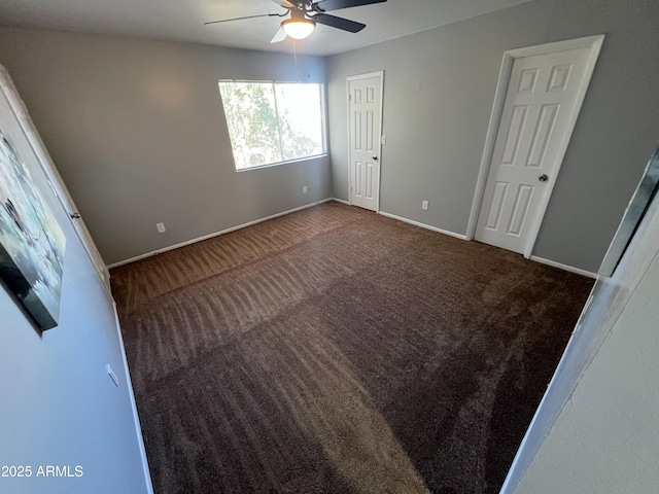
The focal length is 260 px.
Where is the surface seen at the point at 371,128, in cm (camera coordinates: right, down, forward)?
(63, -179, 393)

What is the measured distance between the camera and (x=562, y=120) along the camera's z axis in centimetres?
238

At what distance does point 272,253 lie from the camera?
3279mm

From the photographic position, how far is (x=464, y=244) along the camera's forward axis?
10.7 feet

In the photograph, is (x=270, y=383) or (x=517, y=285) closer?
(x=270, y=383)

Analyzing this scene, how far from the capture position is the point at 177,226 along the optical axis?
3.48 m

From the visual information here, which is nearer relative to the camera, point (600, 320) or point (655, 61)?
point (600, 320)

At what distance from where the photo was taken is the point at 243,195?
3.94m

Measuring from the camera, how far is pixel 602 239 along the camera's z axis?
7.88ft

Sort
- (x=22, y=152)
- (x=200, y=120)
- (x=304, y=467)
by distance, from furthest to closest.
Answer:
(x=200, y=120) > (x=22, y=152) > (x=304, y=467)

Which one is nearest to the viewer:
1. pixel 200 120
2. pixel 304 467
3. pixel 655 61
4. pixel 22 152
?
pixel 304 467

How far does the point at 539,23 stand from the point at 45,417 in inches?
149

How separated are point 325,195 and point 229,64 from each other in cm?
245

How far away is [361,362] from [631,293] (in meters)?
1.61

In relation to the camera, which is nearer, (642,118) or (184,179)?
(642,118)

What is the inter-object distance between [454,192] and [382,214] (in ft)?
4.00

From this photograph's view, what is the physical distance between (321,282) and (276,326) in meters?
0.70

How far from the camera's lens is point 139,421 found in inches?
59.3

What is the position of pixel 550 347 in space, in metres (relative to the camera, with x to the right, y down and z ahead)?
(1.56, 0.71, 1.84)

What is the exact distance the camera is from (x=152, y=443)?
1.42 meters

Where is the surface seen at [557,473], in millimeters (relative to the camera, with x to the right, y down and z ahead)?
(470, 468, 538)

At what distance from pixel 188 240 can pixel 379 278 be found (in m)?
2.68

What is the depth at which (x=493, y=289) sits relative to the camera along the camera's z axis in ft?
7.98
